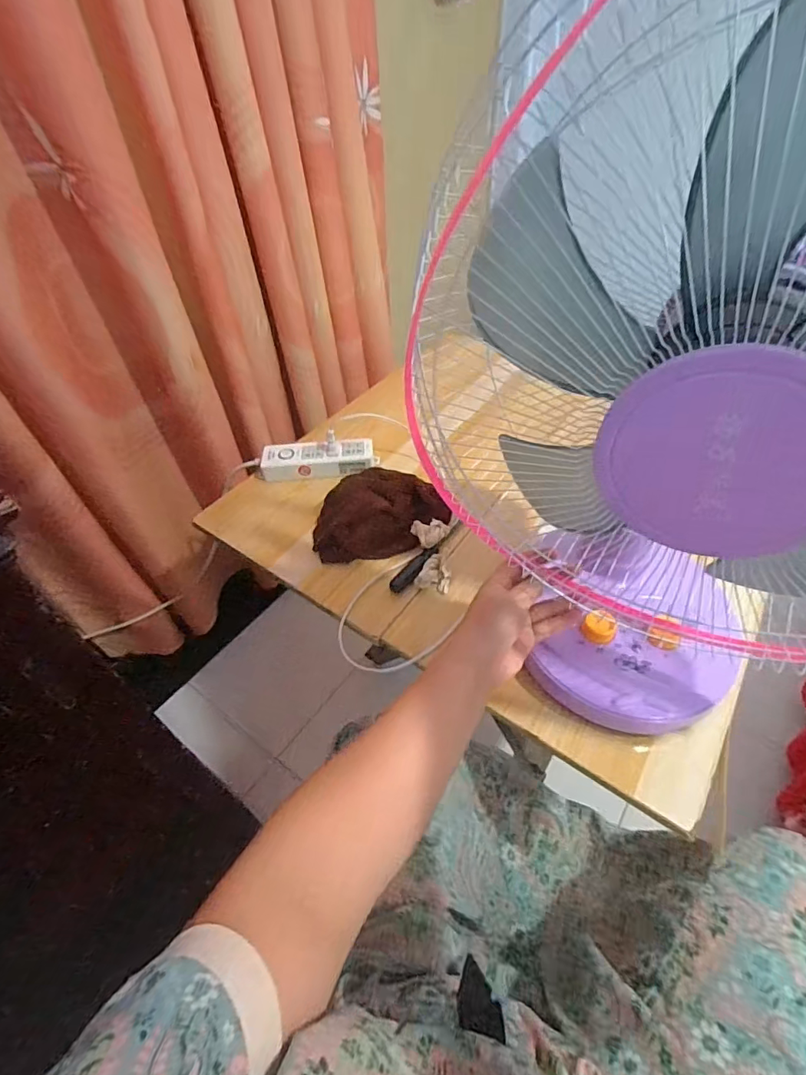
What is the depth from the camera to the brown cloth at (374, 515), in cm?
67.8
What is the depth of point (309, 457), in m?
0.747
